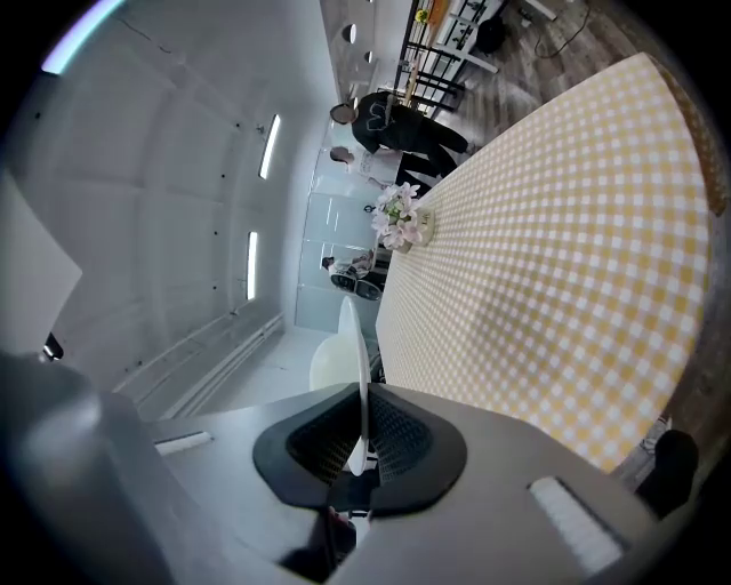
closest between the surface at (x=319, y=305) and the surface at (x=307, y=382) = The surface at (x=307, y=382)
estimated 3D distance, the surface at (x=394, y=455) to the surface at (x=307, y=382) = 3.27 metres
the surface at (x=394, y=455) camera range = 0.08 metres
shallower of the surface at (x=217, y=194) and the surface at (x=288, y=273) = The surface at (x=217, y=194)
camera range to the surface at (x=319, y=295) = 4.07 metres
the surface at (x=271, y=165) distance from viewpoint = 3.21 metres
